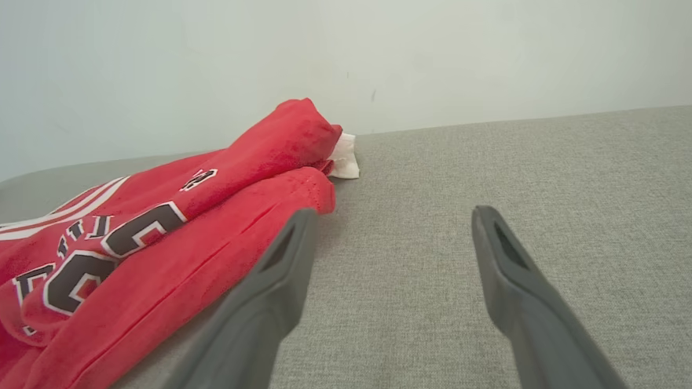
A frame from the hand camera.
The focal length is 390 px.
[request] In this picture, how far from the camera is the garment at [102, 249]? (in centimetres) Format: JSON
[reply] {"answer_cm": 24.5}
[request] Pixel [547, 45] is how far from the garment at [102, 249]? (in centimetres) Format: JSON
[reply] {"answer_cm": 55.0}
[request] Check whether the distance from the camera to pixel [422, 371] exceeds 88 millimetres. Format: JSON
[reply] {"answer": true}
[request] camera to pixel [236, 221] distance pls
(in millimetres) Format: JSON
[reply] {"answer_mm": 243}
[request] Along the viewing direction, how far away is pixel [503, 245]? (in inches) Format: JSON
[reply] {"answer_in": 3.6}
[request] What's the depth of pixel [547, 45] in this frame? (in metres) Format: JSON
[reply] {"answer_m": 0.503}
